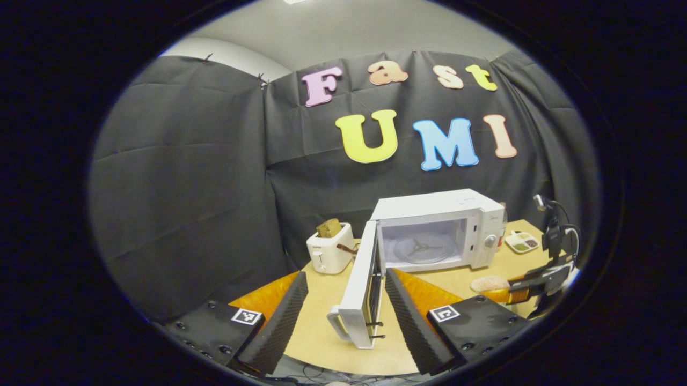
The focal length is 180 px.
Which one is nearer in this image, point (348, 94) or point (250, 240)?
point (250, 240)

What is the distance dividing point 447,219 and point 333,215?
664 millimetres

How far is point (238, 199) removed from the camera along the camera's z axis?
30.70 inches

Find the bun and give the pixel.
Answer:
(490, 283)

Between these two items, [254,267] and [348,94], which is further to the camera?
[348,94]

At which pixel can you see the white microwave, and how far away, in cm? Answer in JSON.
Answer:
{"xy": [435, 206], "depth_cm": 51.0}

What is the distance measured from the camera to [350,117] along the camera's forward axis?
90.9 centimetres

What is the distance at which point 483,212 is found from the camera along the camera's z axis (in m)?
0.370

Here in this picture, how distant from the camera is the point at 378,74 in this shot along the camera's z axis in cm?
84.7

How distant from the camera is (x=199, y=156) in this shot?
23.23 inches

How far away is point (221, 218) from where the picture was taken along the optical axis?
0.682 metres

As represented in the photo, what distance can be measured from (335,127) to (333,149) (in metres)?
0.157

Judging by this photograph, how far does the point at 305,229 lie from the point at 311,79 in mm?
1189

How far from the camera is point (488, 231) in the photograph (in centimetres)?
37.2

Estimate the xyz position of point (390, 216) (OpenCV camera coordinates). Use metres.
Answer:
(0.140, 0.070, 0.498)

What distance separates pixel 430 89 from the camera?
30.18 inches

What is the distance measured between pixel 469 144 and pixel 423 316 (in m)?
1.069

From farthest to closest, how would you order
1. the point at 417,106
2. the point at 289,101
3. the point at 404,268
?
the point at 289,101 > the point at 417,106 > the point at 404,268

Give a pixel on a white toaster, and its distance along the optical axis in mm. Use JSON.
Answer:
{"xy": [328, 249], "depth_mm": 607}

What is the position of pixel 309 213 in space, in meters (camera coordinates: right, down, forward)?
(-0.204, 0.118, 1.011)
